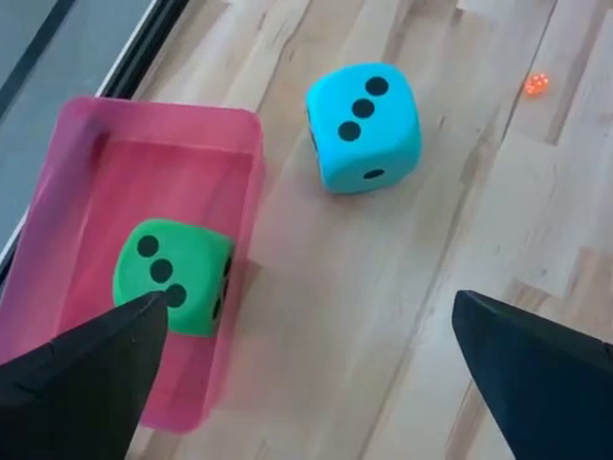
* **the surface at column 183, row 429 vs the surface at column 22, row 54 nearer:** surface at column 183, row 429
* **distance camera to the surface at column 404, row 387 (cm):** 34
* **the surface at column 584, row 179 distance to camera (cm):** 38
* **depth reading for the surface at column 247, row 129 (cm):** 37
* **depth reading for the surface at column 451, row 415 (cm):** 34
* **estimated depth of the surface at column 268, row 228 (cm):** 38
